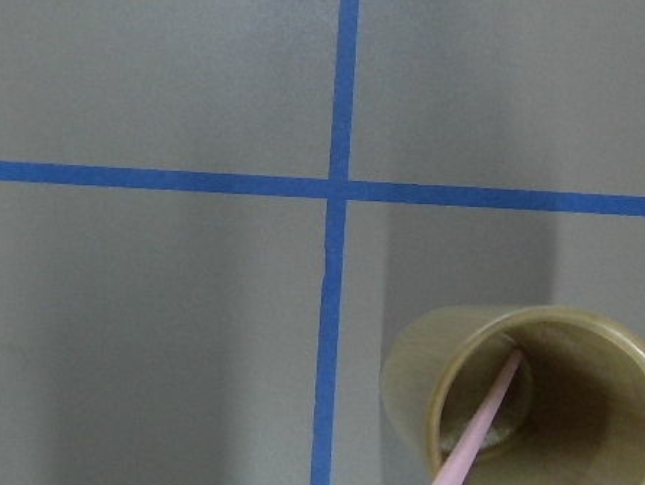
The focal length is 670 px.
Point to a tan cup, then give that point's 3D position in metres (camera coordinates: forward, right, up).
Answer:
[535, 436], at (0.309, 0.098, -0.090)

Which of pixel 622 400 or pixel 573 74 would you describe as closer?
pixel 622 400

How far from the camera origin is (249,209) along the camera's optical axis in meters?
0.343

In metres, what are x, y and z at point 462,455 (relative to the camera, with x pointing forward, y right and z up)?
(0.194, 0.041, -0.062)

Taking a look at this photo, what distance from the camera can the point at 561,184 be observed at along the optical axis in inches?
13.69

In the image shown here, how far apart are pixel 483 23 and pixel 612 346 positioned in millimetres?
200

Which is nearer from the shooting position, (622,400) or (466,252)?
(622,400)

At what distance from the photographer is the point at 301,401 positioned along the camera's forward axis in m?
0.337

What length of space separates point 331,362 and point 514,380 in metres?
0.090

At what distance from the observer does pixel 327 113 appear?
347 millimetres

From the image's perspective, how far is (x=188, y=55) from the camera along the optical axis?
13.69 inches

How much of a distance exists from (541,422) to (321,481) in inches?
4.37

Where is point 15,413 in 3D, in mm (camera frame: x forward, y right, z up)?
(333, -156, -86)

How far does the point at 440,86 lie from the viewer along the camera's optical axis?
350 millimetres

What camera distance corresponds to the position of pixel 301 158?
0.345 meters

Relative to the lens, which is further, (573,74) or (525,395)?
(573,74)

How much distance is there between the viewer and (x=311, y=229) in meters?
0.343

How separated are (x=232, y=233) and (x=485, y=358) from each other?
0.465 ft
